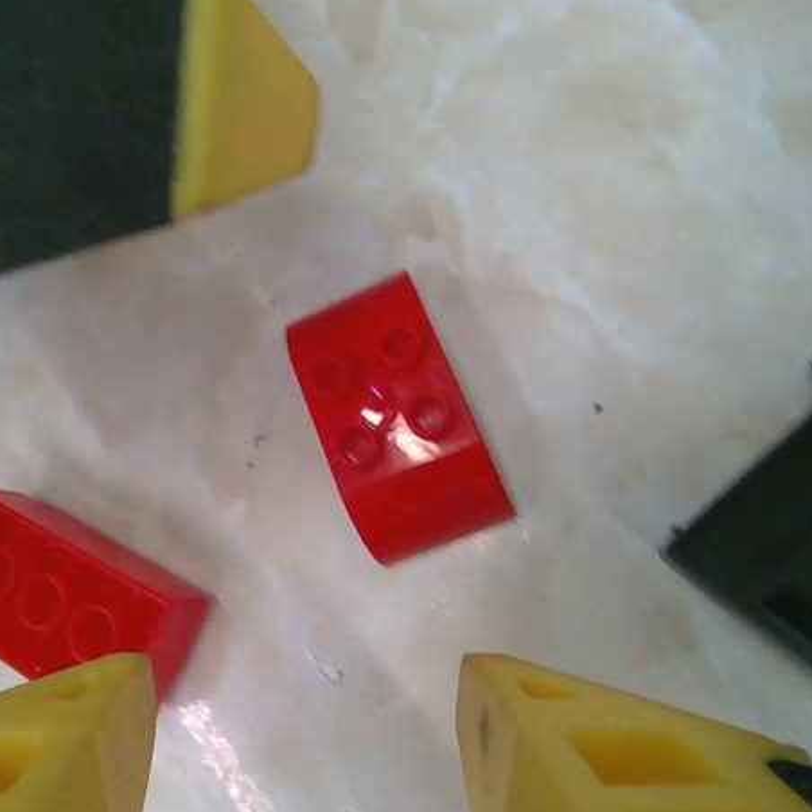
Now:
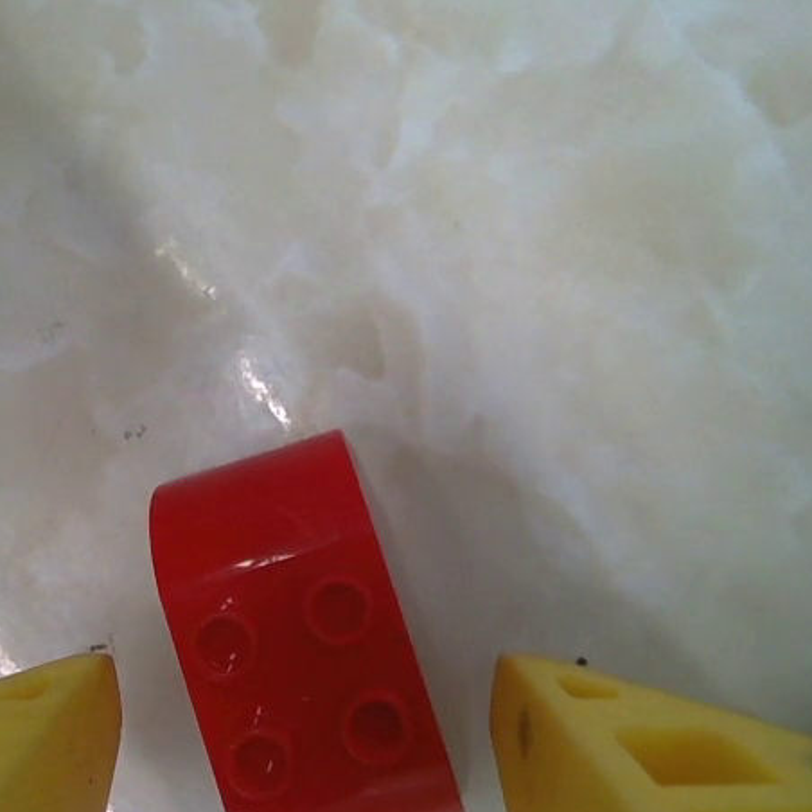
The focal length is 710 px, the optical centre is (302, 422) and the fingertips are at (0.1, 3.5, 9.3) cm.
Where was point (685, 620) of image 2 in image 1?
[676, 369]
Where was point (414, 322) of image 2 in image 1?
[454, 201]
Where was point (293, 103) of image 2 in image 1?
[365, 86]
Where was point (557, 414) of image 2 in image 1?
[561, 241]
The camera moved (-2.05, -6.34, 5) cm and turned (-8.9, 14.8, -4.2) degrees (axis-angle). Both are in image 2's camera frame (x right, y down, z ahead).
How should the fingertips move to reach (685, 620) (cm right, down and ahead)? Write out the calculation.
Match in image 1: (676, 369)
Lens distortion: small
Corrected for the turn = (676, 369) rotated by (8.9, -14.8, 4.2) degrees = (477, 285)
Shift in y = 285 - 620 = -335 px
Pixels from centre = 285 - 422 = -137 px
Depth = (focal length × move down - pixels from centre × move ahead) / shift = (710 × (-6.34) - (-137) × 5) / (-335) = (-4501.4 - (-685)) / (-335) = -3816.4 / (-335) = 11.4 cm
Right of the camera = (x - centre x) × depth / focal length = (685 - 302) × 11.4 / 710 = 6.1 cm
Down from the camera = (y - centre y) × depth / focal length = (620 - 422) × 11.4 / 710 = 3.2 cm
Offset = (right, down, depth) - fingertips = (6.1, 3.2, 11.4) - (0.1, 3.5, 9.3) = (6.0, -0.3, 2.1) cm
Would closing now pinch that exact spot? no
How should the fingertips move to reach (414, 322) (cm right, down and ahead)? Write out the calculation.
Match in image 1: (454, 201)
Lens distortion: small
Corrected for the turn = (454, 201) rotated by (8.9, -14.8, 4.2) degrees = (292, 86)
Shift in y = 86 - 322 = -236 px
Pixels from centre = 86 - 422 = -336 px
Depth = (focal length × move down - pixels from centre × move ahead) / shift = (710 × (-6.34) - (-336) × 5) / (-236) = (-4501.4 - (-1680)) / (-236) = -2821.4 / (-236) = 12.0 cm
Right of the camera = (x - centre x) × depth / focal length = (414 - 302) × 12.0 / 710 = 1.9 cm
Down from the camera = (y - centre y) × depth / focal length = (322 - 422) × 12.0 / 710 = -1.7 cm
Offset = (right, down, depth) - fingertips = (1.9, -1.7, 12.0) - (0.1, 3.5, 9.3) = (1.8, -5.2, 2.7) cm
Would closing now pinch that exact spot? no
